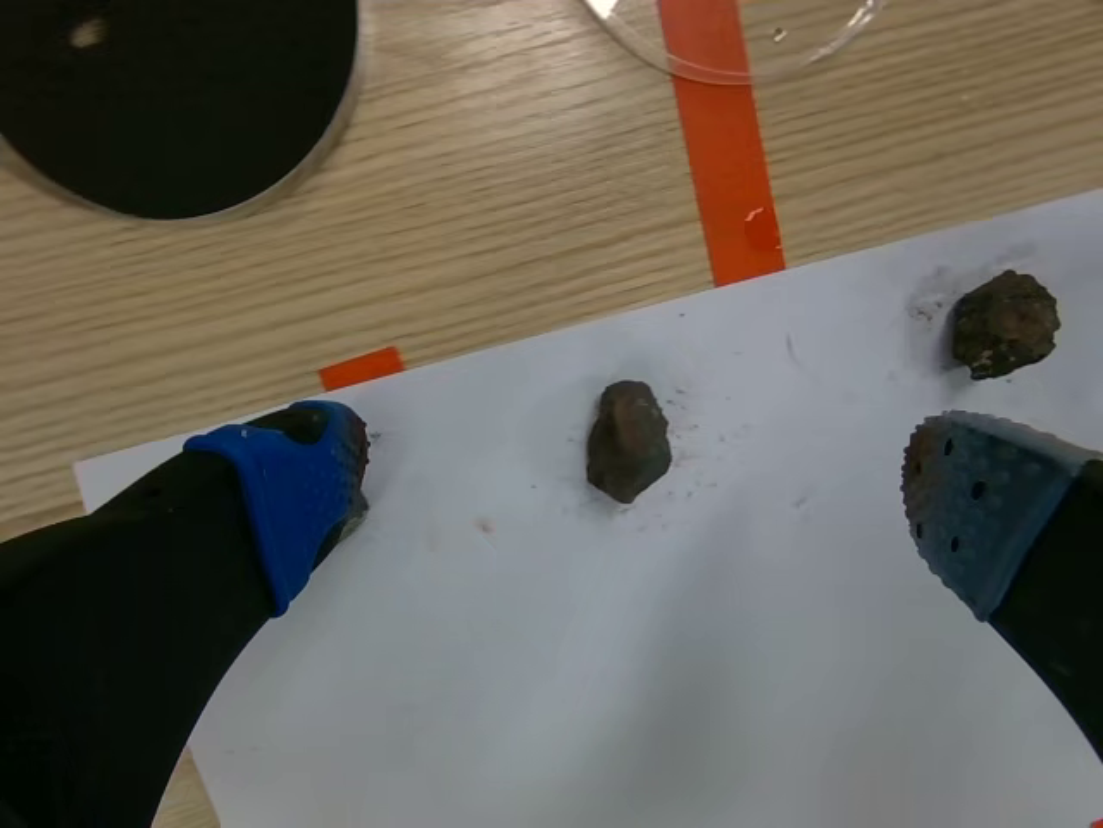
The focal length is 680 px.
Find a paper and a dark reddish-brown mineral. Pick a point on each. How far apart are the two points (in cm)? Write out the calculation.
Paper: pixel (526, 651), depth ≈ 18.6 cm
Dark reddish-brown mineral: pixel (626, 447), depth ≈ 16.1 cm
Gap across the image ≈ 6.2 cm
Depth gap = 18.6 − 16.1 = 2.5 cm
Straight-line distance = √(gap across the image² + depth gap²) = √(6.2² + 2.5²) = 6.7 cm
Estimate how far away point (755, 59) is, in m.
0.172
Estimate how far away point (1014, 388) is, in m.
0.197
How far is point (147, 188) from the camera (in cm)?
15.2
